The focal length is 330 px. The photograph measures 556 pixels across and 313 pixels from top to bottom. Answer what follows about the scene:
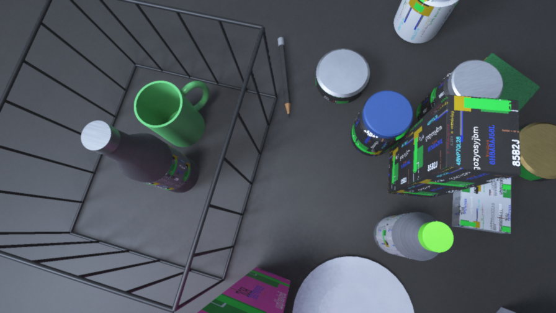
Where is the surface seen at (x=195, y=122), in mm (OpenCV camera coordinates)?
(-128, -52, 513)

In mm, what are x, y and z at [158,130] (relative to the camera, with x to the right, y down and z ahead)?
(-166, -37, 463)

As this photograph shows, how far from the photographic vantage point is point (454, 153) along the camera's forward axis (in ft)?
1.010

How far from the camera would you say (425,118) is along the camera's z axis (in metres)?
0.376

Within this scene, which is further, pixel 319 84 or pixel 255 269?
pixel 319 84

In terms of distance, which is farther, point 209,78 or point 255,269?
point 209,78

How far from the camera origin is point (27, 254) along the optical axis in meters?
0.535

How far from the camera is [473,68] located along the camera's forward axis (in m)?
0.413

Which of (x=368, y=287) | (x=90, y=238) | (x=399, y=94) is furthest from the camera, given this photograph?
(x=90, y=238)

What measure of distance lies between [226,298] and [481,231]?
1.331 feet

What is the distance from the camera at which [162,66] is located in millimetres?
592

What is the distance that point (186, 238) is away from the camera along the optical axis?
52.3 cm

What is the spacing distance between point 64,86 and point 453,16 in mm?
621

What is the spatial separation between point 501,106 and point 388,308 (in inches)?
12.31

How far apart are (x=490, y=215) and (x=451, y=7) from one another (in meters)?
0.302

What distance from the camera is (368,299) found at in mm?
481

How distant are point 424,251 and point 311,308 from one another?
0.202m

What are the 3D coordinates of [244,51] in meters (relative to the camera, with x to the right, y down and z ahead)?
(-0.060, -0.185, 0.587)

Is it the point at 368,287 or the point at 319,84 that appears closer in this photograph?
the point at 368,287

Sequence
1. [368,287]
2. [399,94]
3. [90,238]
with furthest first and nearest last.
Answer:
1. [90,238]
2. [368,287]
3. [399,94]

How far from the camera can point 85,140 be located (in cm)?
32.1

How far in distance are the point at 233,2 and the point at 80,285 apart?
0.543 meters

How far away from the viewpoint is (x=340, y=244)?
50.4cm
